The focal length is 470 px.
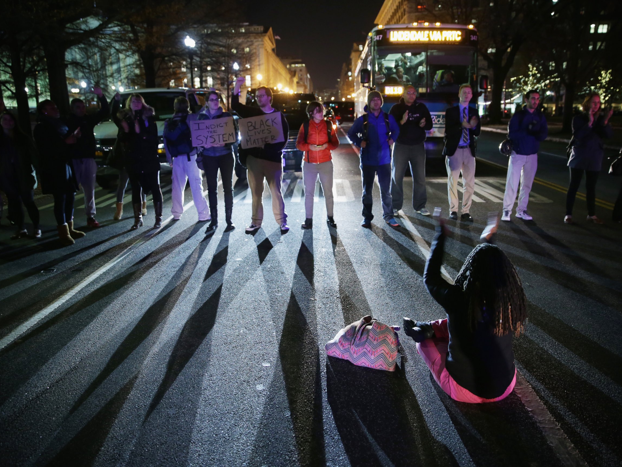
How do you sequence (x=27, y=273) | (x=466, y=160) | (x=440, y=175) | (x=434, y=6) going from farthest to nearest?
(x=434, y=6) → (x=440, y=175) → (x=466, y=160) → (x=27, y=273)

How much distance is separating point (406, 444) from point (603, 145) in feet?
21.8

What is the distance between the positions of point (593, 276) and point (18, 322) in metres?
6.02

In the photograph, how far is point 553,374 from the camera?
11.1 feet

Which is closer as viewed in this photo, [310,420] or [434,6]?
[310,420]

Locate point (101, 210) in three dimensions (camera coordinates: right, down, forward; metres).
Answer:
(-4.08, -0.44, 9.29)

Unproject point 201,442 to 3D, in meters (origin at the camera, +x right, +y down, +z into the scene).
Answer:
(-0.64, 1.22, 2.77)

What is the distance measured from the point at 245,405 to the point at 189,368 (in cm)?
69

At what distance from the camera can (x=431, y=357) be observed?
3.27 meters

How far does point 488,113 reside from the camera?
5147 centimetres

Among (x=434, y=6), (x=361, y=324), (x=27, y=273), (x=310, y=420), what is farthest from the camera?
(x=434, y=6)

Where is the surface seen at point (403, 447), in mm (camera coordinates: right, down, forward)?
(531, 1226, 2683)

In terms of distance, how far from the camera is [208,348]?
3868mm

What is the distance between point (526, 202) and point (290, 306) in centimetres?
517

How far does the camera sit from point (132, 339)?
4.05 meters

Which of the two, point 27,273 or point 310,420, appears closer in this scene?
point 310,420

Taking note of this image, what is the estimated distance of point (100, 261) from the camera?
243 inches

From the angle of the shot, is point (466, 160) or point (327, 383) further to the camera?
point (466, 160)

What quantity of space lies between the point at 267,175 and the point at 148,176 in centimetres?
195

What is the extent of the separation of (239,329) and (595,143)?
644 cm

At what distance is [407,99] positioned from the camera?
25.2ft

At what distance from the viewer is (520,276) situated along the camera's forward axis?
5283 mm

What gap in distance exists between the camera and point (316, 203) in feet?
31.1
